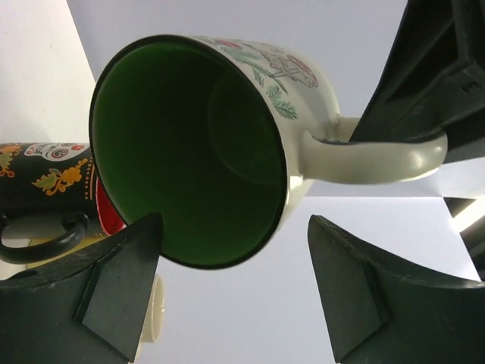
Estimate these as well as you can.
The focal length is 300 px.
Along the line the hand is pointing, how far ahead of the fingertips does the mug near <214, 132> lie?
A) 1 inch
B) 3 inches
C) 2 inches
B
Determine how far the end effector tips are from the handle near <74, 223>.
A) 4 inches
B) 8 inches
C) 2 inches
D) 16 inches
B
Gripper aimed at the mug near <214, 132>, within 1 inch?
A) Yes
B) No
A
